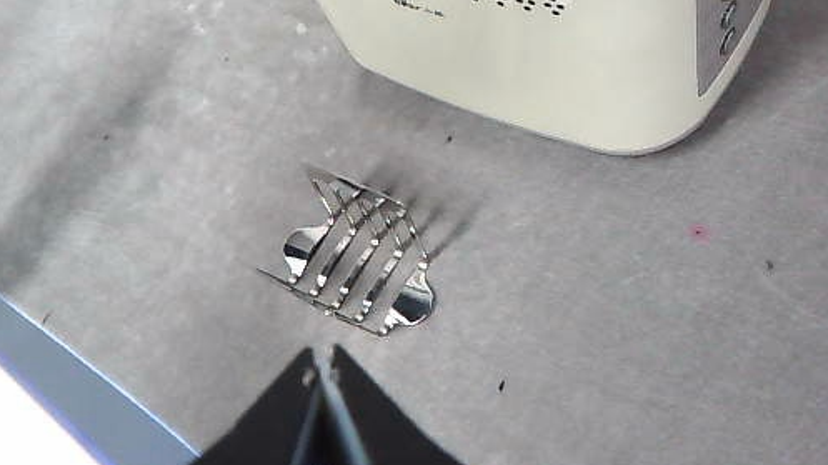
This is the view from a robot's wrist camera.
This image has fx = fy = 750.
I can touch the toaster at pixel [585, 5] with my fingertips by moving 0.108 metres to the right, 0.042 metres up and 0.219 metres forward.
